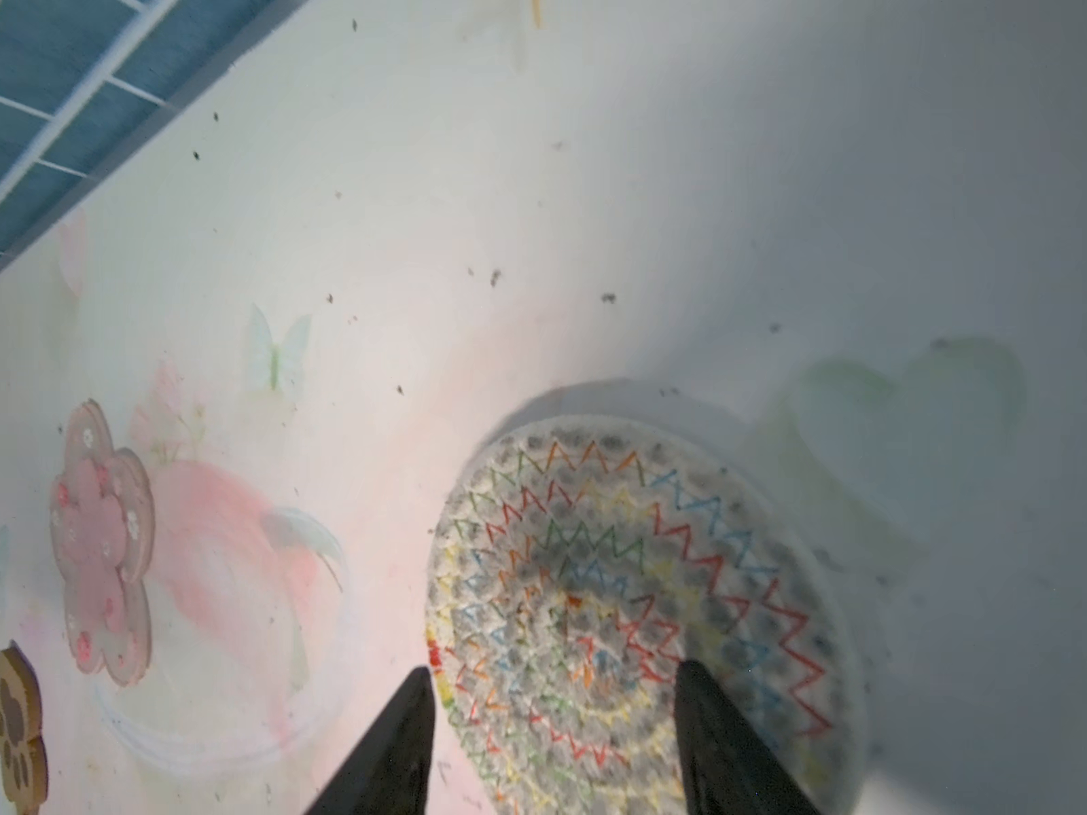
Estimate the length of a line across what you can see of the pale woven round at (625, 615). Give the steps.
Real span ~ 9.7 cm
Edge pixels: (427, 615), (840, 615)
Span in the image = 840 - 427 = 413 px
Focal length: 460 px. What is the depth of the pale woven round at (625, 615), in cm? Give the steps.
Distance from the camera = focal length * real span / span in the image = 460 * 9.7 / 413 = 10.8 cm
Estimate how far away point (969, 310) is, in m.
0.077
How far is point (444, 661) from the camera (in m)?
0.124
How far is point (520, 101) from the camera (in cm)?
12.0
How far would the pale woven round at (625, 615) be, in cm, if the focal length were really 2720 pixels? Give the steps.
Distance from the camera = focal length * real span / span in the image = 2720 * 9.7 / 413 = 63.9 cm
